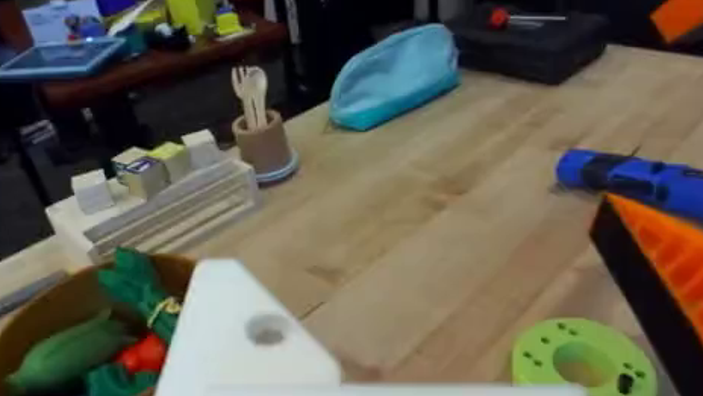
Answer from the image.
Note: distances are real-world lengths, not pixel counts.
the point at (73, 231) to the point at (161, 102) straight line	2650 millimetres
the point at (103, 3) camera depth	1696 millimetres
the point at (96, 317) → the point at (144, 228) length	163 millimetres
farther item, the point at (161, 102) vs the point at (97, 234)	The point at (161, 102)
the point at (111, 229) / the point at (103, 3) distance	1442 millimetres
the point at (73, 231) z-depth	509 millimetres
